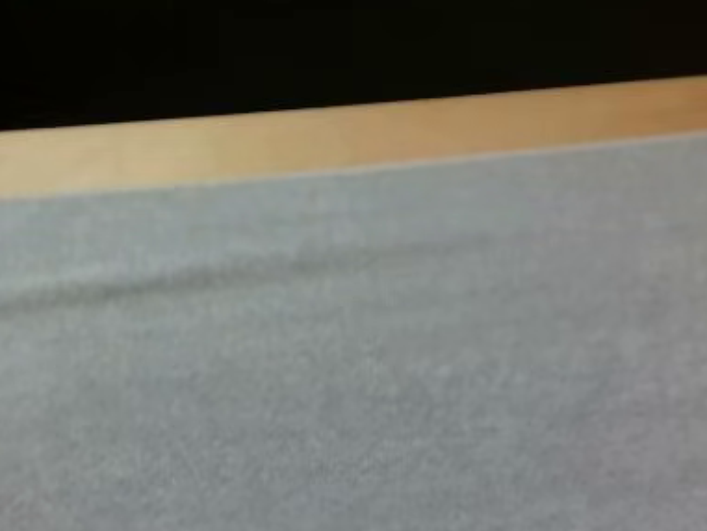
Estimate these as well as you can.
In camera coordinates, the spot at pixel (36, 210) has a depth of 0.45 metres.
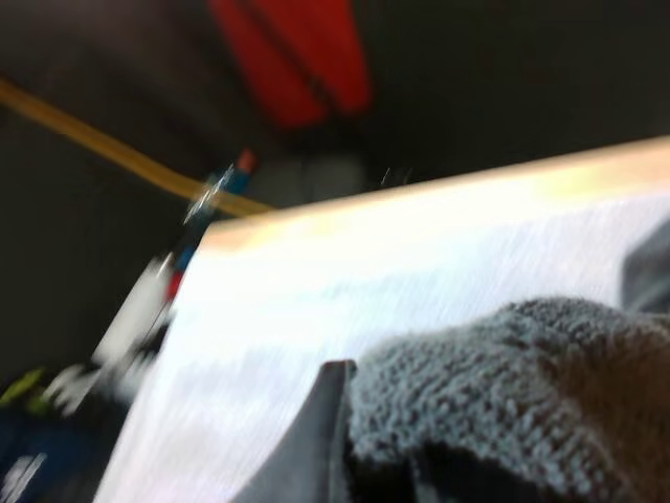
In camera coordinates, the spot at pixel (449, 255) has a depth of 0.62 metres.
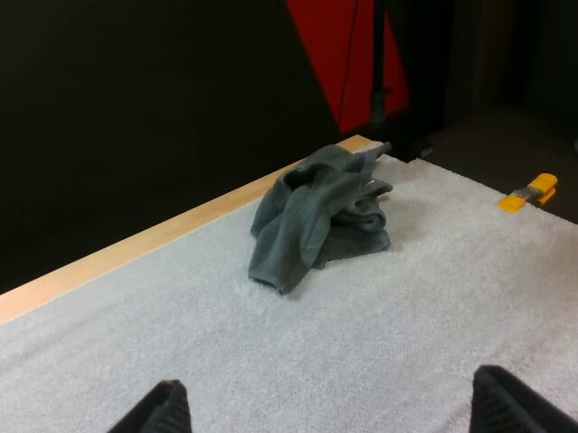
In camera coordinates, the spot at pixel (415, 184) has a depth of 0.81 metres.
